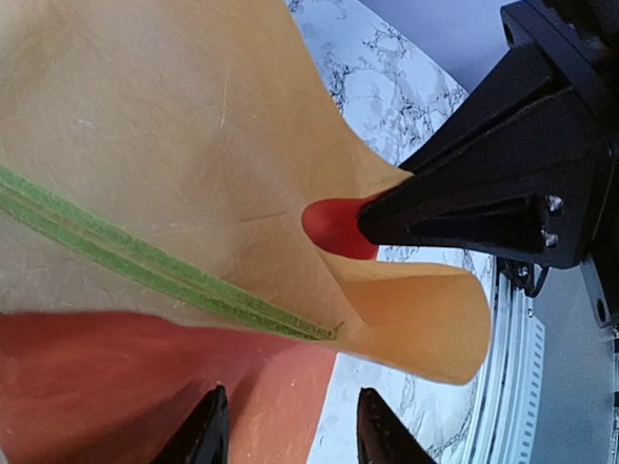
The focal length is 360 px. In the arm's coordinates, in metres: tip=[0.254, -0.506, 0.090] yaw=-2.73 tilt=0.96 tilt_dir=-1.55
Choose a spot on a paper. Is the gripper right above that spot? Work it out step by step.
Paper: at (152, 89)
Where the gripper would land: (216, 391)
Offset right in the picture ≈ -0.056 m
Offset up in the picture ≈ 0.169 m
Picture right, in the arm's axes = (cos(yaw), sin(yaw)) = (cos(-2.73), sin(-2.73)) = (-0.916, -0.400)
Picture up, in the arm's axes = (-sin(yaw), cos(yaw)) = (0.400, -0.916)
Move = offset right × picture right + offset up × picture up = -0.056 × (-0.916, -0.400) + 0.169 × (0.400, -0.916) = (0.119, -0.132) m
New position = tip + move = (0.254, -0.506) + (0.119, -0.132) = (0.373, -0.638) m
Length of the move = √(0.119² + (-0.132)²) = 0.178 m
Lined up (within 0.02 m)? 0.178 ≥ 0.02, so no
